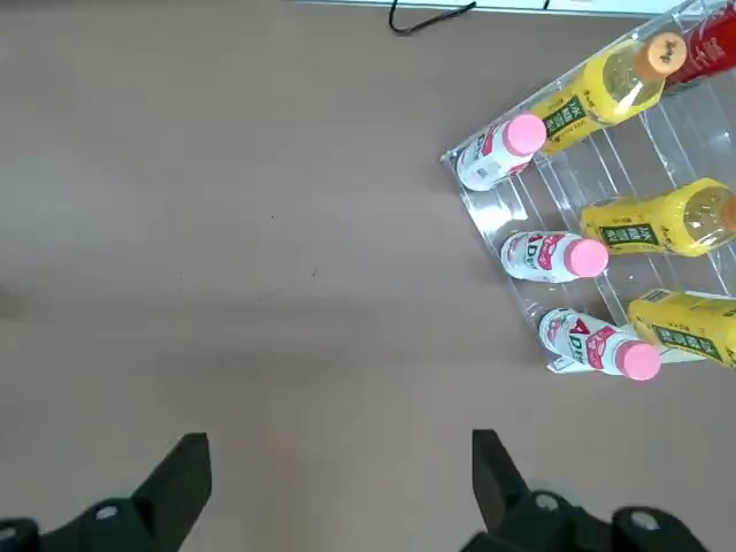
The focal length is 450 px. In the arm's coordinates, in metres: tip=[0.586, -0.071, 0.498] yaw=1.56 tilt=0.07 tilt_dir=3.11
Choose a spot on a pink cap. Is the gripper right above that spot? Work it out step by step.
Pink cap: at (524, 132)
Going straight down, the gripper lands at: (364, 301)
Offset right in the picture: about 0.162 m
Offset up in the picture: about 0.185 m
Picture right, in the arm's axes = (cos(yaw), sin(yaw)) = (cos(1.56), sin(1.56)) = (0.011, 1.000)
Picture up, in the arm's axes = (-sin(yaw), cos(yaw)) = (-1.000, 0.011)
Move = offset right * picture right + offset up * picture up = 0.162 * (0.011, 1.000) + 0.185 * (-1.000, 0.011) = (-0.183, 0.164) m
Goal = tip + move = (0.586, -0.071) + (-0.183, 0.164) = (0.403, 0.093) m
Distance to move = sqrt((-0.183)^2 + 0.164^2) = 0.246 m
Lined up (within 0.02 m)? 0.246 >= 0.02, so no
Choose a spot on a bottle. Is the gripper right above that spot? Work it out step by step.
Bottle: at (553, 258)
Going straight down, the gripper lands at: (364, 301)
Offset right in the picture: about 0.207 m
Offset up in the picture: about 0.060 m
Picture right, in the arm's axes = (cos(yaw), sin(yaw)) = (cos(1.56), sin(1.56)) = (0.011, 1.000)
Picture up, in the arm's axes = (-sin(yaw), cos(yaw)) = (-1.000, 0.011)
Move = offset right * picture right + offset up * picture up = 0.207 * (0.011, 1.000) + 0.060 * (-1.000, 0.011) = (-0.058, 0.208) m
Goal = tip + move = (0.586, -0.071) + (-0.058, 0.208) = (0.528, 0.137) m
Distance to move = sqrt((-0.058)^2 + 0.208^2) = 0.216 m
Lined up (within 0.02 m)? 0.216 >= 0.02, so no
